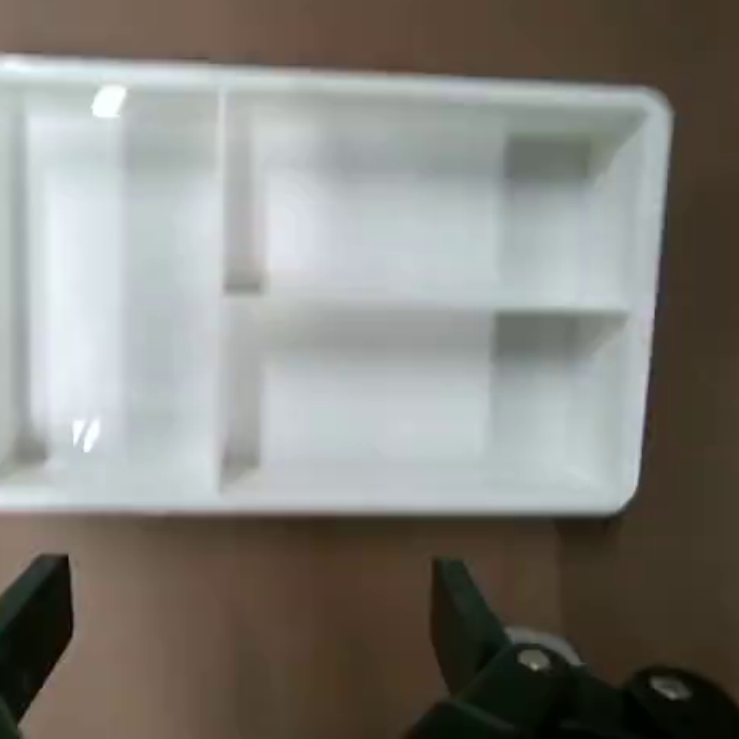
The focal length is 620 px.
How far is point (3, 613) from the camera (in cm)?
11.3
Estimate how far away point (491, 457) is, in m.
0.24
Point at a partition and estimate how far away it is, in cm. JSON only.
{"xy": [300, 285], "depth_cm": 23.5}
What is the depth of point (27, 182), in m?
0.23
